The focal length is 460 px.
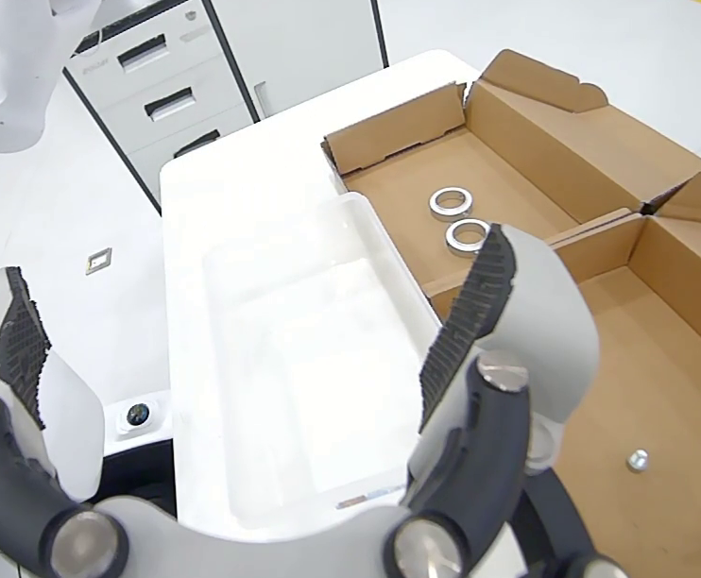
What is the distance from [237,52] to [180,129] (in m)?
0.244

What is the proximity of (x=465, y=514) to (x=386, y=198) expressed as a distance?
58.5cm

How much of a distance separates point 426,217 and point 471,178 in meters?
0.089

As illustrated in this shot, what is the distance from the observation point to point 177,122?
106.0 cm

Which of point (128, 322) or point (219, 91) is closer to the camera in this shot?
point (219, 91)

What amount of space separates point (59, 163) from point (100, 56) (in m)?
2.050

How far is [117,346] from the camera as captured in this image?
4.787 ft

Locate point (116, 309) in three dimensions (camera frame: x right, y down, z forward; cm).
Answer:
(-87.6, 8.6, 157.4)

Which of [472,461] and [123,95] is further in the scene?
[123,95]

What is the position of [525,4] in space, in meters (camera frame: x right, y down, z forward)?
(0.876, -1.422, 2.291)

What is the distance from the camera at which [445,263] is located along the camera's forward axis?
54.2cm

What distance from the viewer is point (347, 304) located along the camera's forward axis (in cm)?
53.8

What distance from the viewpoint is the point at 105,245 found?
6.044 ft

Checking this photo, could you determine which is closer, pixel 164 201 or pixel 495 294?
pixel 495 294

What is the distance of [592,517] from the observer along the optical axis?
1.225 feet

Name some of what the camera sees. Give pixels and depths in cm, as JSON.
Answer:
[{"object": "nut", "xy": [636, 460], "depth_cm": 38.7}, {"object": "black-and-white cabinet", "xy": [247, 16], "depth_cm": 94.6}]

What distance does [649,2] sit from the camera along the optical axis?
204.1cm

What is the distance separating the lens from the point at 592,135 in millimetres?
577
